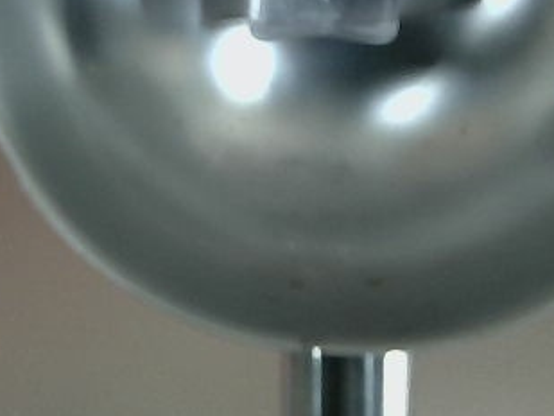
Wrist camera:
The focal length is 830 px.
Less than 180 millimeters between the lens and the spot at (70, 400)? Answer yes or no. No.
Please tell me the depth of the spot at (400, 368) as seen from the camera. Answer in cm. 13
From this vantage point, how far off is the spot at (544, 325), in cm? 42
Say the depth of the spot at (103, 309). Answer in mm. 395
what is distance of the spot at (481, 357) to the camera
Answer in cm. 43
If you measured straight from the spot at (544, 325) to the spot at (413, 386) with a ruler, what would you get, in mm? 74
